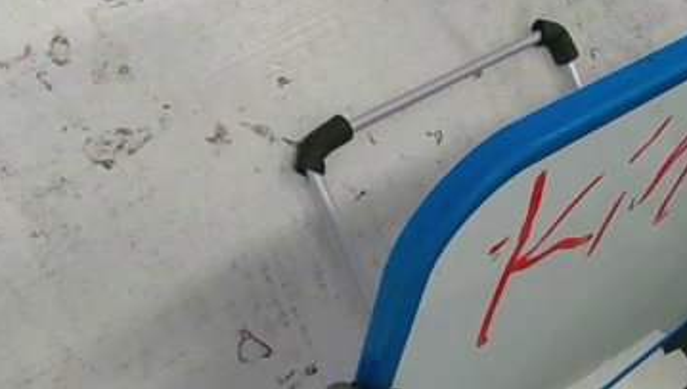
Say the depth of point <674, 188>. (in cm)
18.4 centimeters
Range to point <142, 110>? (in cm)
27.2 centimeters
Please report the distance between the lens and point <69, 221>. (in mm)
256 millimeters
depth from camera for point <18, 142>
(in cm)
25.1 centimeters
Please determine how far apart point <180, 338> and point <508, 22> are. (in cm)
20.0 centimeters
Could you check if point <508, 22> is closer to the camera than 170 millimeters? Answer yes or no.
no
